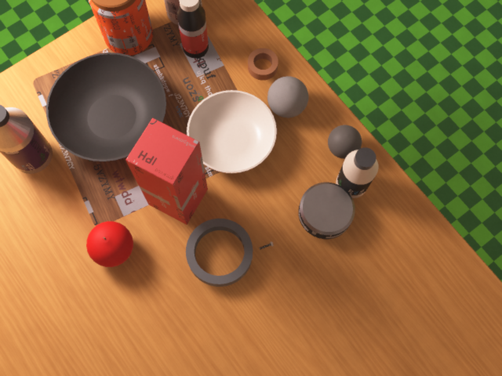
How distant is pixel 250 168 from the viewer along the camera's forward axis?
3.165ft

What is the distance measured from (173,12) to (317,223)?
43.5 centimetres

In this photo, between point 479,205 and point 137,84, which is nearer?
point 137,84

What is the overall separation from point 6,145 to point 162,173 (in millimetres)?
264

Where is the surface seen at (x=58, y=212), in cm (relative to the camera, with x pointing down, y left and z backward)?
(3.9, 30.3, -97.9)

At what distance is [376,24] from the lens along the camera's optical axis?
2.06 metres

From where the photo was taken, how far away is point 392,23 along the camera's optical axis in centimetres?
206.3

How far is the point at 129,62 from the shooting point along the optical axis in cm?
101.8

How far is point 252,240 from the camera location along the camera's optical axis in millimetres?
969

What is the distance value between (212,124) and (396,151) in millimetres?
1036

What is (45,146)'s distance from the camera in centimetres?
97.5

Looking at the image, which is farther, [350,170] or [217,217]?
[217,217]

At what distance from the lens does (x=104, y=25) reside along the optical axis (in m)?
0.98

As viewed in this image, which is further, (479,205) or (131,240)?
(479,205)

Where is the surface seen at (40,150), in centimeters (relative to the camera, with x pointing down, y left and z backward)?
(-5.8, 32.4, -95.5)

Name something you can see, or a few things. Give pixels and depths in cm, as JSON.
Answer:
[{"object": "bowl", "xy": [233, 131], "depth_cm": 102.1}, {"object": "bottle", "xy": [358, 171], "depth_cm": 90.3}]

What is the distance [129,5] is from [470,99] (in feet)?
4.47

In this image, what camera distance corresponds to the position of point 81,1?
6.804 ft
